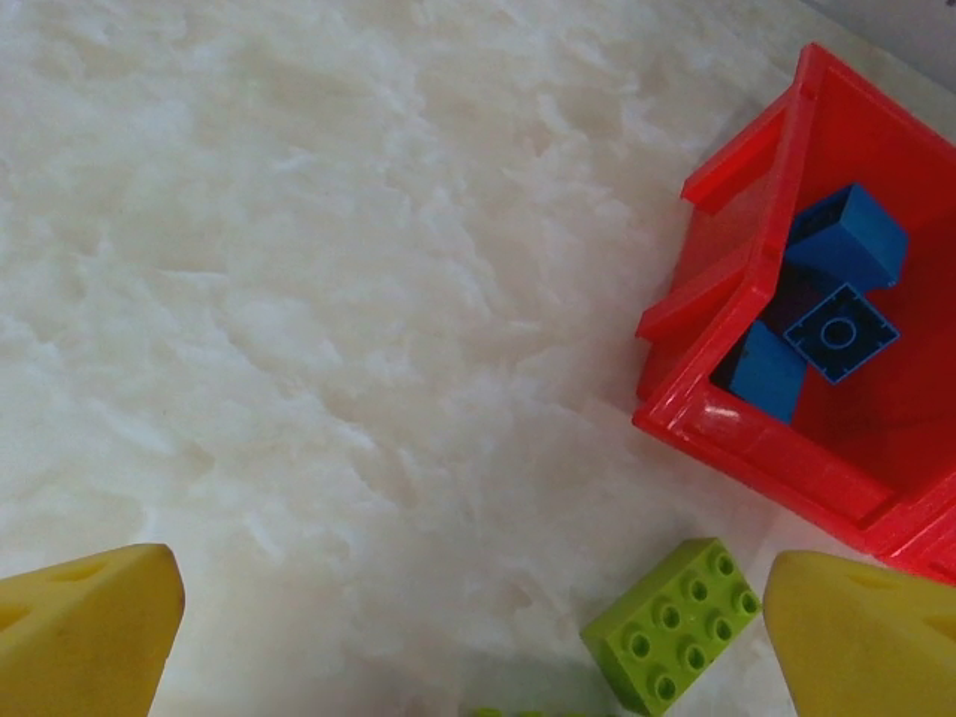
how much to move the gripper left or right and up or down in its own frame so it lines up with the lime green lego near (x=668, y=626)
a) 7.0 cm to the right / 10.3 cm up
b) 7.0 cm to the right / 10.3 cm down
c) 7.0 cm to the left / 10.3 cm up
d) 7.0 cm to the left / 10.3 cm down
b) 7.0 cm to the right / 10.3 cm down
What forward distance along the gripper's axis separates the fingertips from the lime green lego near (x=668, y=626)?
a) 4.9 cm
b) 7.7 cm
b) 7.7 cm
